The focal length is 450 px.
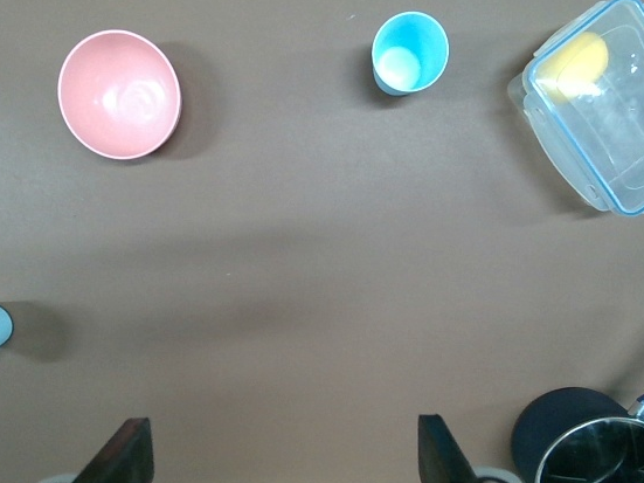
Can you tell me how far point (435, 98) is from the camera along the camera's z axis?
1.763ft

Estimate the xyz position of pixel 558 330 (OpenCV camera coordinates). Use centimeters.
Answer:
(30.4, 11.5, 57.8)

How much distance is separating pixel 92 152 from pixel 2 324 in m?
0.253

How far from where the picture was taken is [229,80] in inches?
21.18

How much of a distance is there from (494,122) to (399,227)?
167mm

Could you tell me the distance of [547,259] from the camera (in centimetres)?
56.4

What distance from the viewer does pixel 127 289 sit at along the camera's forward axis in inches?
22.83

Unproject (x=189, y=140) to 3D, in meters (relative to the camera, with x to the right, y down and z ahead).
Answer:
(-0.160, -0.121, 0.550)

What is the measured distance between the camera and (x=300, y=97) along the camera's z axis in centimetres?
54.0

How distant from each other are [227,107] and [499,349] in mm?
458

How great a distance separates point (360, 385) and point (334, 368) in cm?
4.1

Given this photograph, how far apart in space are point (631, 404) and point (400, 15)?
571 mm

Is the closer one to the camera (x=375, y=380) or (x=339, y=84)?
(x=339, y=84)

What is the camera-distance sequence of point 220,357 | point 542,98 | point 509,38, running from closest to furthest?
1. point 542,98
2. point 509,38
3. point 220,357

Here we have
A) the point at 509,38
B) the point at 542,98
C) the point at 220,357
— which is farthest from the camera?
the point at 220,357

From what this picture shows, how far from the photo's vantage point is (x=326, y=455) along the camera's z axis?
611mm

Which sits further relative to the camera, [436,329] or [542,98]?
[436,329]

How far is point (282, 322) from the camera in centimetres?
58.3

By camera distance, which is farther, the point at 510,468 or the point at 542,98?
the point at 510,468

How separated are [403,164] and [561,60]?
0.629 ft

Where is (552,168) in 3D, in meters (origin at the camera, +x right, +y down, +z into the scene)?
(0.277, -0.087, 0.547)

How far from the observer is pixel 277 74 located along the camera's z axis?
536 mm

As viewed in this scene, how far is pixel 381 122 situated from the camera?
54.2cm
